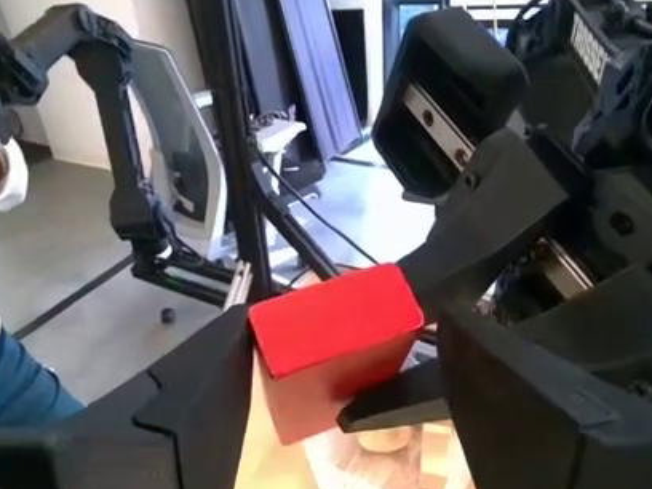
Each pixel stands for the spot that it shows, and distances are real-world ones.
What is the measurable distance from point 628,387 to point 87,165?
12.924ft

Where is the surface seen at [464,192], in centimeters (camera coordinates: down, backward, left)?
(-1.5, -14.9, -3.9)

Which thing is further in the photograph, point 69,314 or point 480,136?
point 69,314

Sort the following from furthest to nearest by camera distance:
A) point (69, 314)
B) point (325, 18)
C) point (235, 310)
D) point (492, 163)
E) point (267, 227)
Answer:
point (325, 18) → point (69, 314) → point (267, 227) → point (492, 163) → point (235, 310)

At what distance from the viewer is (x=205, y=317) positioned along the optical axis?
6.829 ft

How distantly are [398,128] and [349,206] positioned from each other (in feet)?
8.385

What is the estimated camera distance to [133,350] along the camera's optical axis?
1934 millimetres

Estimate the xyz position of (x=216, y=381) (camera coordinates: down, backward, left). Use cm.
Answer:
(1.9, -7.4, 1.6)

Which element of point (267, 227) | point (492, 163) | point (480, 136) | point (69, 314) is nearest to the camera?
point (492, 163)

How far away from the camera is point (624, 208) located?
141mm

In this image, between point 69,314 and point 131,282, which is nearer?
point 69,314

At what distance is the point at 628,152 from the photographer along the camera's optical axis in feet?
0.476

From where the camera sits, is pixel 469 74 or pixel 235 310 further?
pixel 469 74

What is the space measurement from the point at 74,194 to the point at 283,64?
1.560 m

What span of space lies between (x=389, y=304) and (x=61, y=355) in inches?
84.16

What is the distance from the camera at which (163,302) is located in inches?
85.70

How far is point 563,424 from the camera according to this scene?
6.5 cm

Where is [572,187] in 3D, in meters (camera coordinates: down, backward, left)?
(-0.015, -0.143, -0.067)

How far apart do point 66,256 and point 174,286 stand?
2.000m

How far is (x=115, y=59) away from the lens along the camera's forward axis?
0.721m

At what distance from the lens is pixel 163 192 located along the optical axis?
1729 mm

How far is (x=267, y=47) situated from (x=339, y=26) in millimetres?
694

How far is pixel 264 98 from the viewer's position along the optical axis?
2737 mm
